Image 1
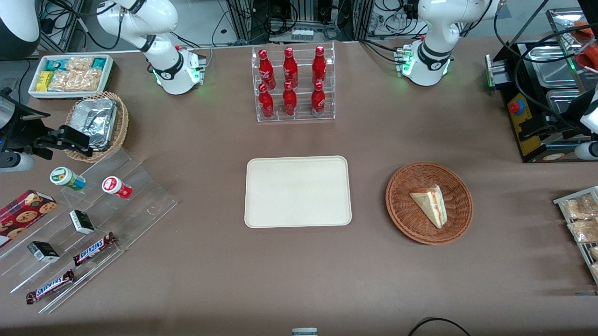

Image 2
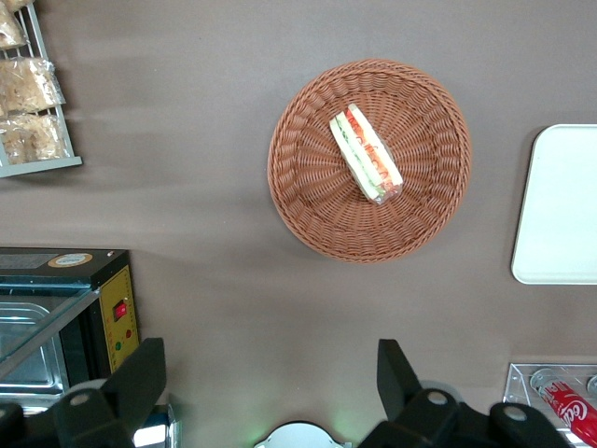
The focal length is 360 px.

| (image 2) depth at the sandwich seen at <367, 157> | 47.9 centimeters |
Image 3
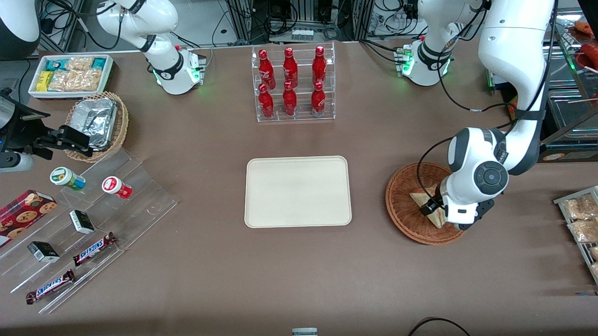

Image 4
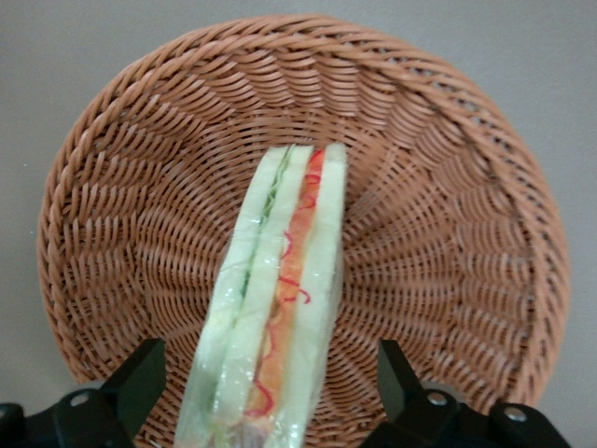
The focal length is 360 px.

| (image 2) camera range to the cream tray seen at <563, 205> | 59.0 centimeters |
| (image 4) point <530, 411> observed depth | 9.5 centimeters |
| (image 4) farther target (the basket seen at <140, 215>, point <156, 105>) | the basket seen at <140, 215> |
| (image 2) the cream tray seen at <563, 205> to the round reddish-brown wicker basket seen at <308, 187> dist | 42.1 centimeters |
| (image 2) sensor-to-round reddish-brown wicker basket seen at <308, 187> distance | 57.7 centimeters |
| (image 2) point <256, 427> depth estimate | 72.8 centimeters |
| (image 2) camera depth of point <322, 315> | 65.5 centimeters |
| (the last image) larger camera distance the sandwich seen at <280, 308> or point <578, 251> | point <578, 251> |
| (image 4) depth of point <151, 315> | 26.0 centimeters |
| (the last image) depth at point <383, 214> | 21.7 centimeters |
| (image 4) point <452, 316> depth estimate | 23.1 centimeters |
